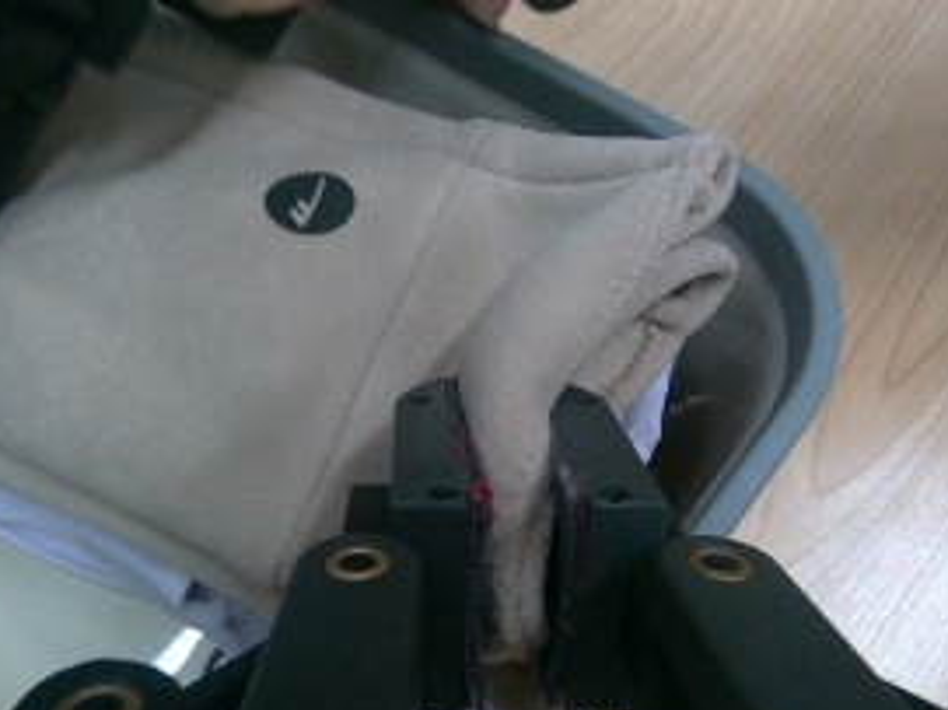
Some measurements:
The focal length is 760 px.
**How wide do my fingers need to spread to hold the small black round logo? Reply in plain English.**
To grasp the small black round logo, the gripper must open about 16 millimeters.

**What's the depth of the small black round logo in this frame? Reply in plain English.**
The camera depth at the small black round logo is 132 millimeters.

